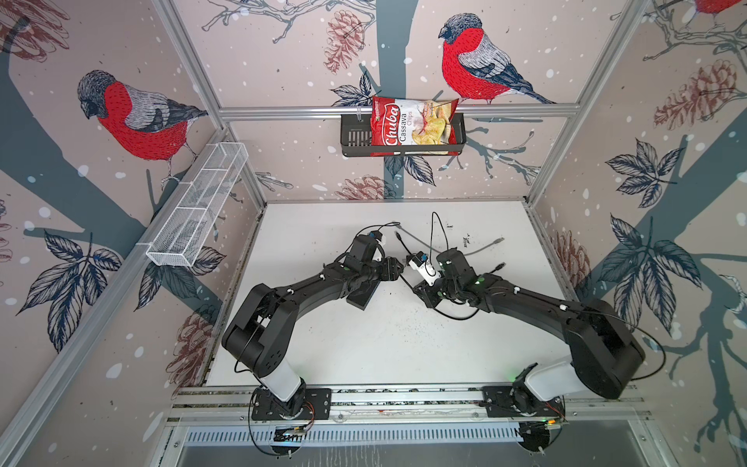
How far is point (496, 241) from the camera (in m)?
1.099
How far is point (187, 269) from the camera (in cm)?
82.7
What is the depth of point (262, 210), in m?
1.293
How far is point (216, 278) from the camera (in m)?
0.963
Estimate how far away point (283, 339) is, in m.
0.472
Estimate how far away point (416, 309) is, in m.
0.919
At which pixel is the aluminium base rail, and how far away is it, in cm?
(449, 403), 75.4 cm
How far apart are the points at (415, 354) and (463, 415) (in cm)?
18.9
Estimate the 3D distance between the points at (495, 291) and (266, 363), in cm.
45.9
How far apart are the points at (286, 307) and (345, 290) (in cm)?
20.8
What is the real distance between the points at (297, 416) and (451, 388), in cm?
41.4
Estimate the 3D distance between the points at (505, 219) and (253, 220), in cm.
108.9
